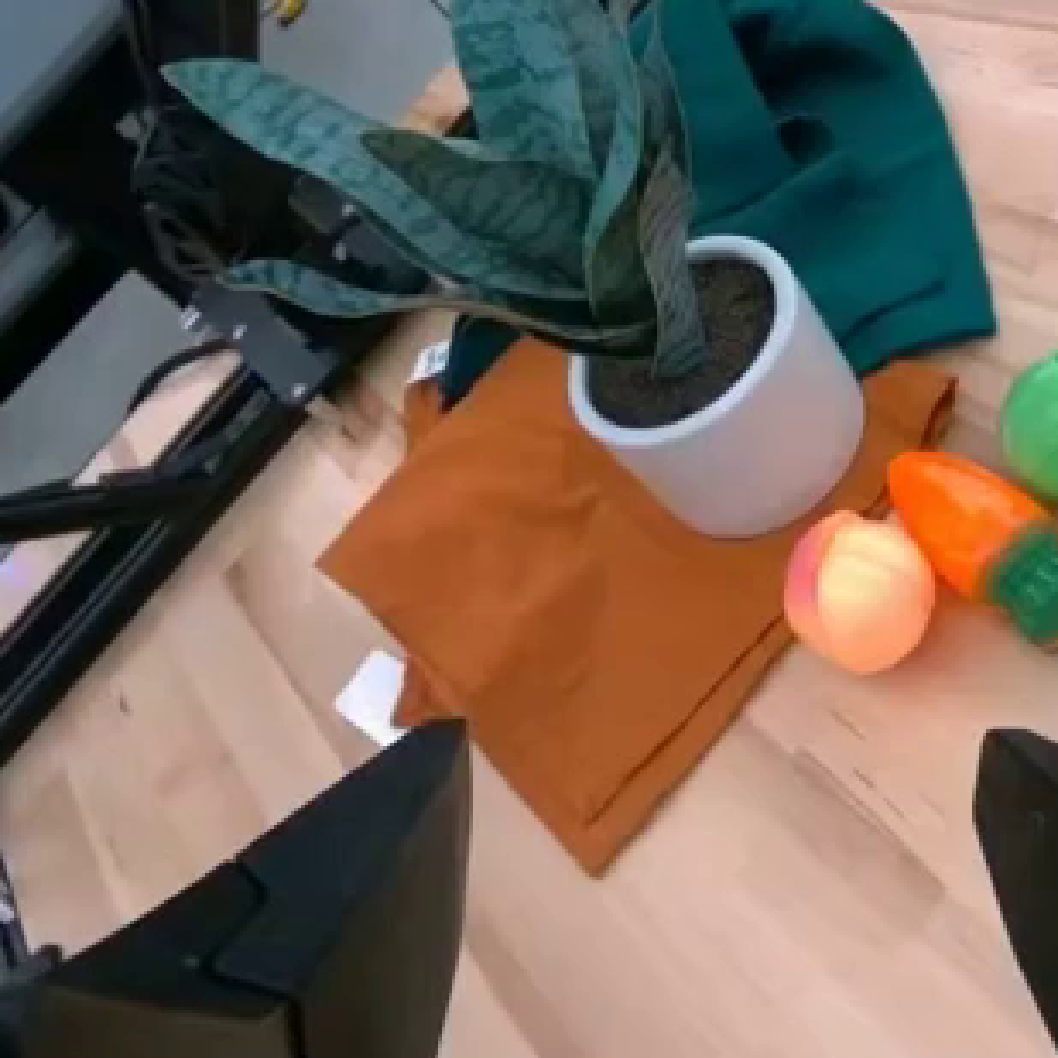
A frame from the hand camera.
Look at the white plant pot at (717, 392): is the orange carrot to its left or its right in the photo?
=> Right
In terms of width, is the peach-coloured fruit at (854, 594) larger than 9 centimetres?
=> No
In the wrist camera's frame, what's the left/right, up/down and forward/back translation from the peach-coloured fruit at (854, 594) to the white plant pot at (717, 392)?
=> Left 4.1 centimetres / up 7.3 centimetres / forward 3.9 centimetres
